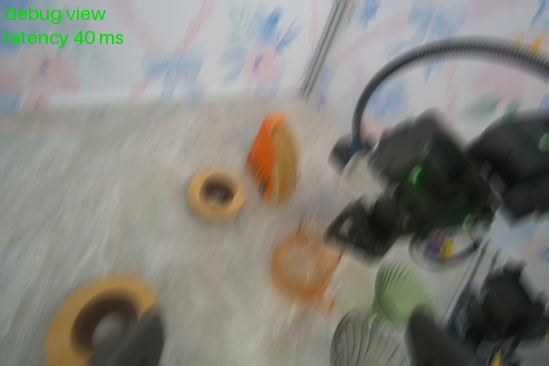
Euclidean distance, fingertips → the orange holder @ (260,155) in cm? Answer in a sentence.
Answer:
Measured from the fingertips, the orange holder @ (260,155) is 44.9 cm away.
